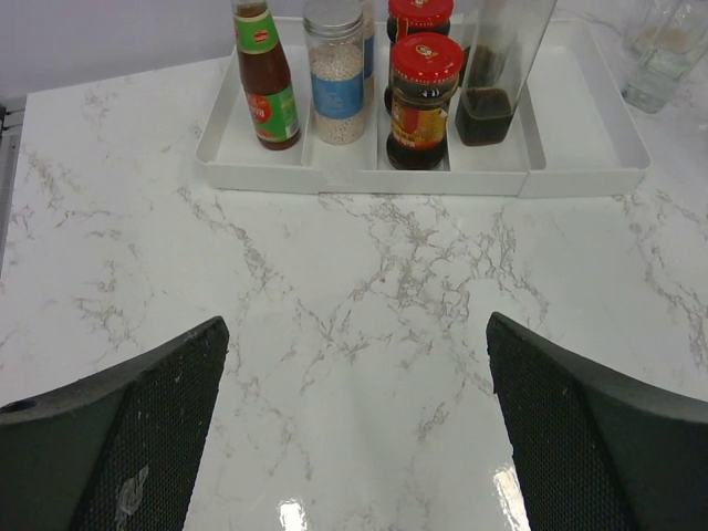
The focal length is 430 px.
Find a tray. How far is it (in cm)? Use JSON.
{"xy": [573, 143], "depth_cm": 52.2}
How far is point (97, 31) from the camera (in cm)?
55.8
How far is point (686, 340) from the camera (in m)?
0.40
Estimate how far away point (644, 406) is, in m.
0.07
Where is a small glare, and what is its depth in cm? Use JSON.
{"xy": [505, 476], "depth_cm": 35.2}
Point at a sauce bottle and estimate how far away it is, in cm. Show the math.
Position in the image: (267, 82)
Opposite edges: (242, 77), (288, 69)
Size in the image = sqrt((288 - 242)**2 + (77 - 69)**2) = 47 px
Actual size ~ 4.8 cm
Distance = focal length * actual size / size in the image = 430 * 4.8 / 47 = 43.9 cm
